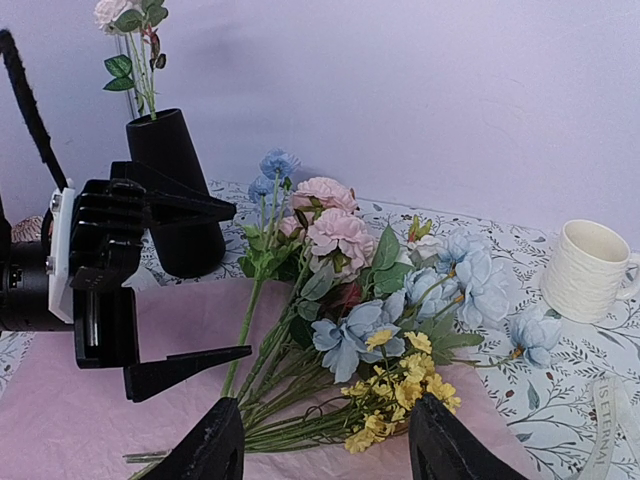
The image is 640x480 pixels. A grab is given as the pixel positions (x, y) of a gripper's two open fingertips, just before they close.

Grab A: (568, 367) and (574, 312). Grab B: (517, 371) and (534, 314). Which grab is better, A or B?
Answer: B

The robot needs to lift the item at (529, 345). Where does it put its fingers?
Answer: [[513, 313], [565, 375]]

